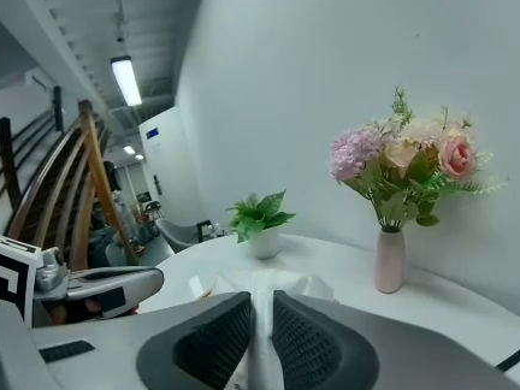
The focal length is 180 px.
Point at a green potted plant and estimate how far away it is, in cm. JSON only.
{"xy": [255, 219], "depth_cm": 47.9}
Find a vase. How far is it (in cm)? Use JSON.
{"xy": [390, 254], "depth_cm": 27.3}
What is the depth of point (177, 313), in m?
0.071
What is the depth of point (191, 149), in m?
2.213
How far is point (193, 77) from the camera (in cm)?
135.3
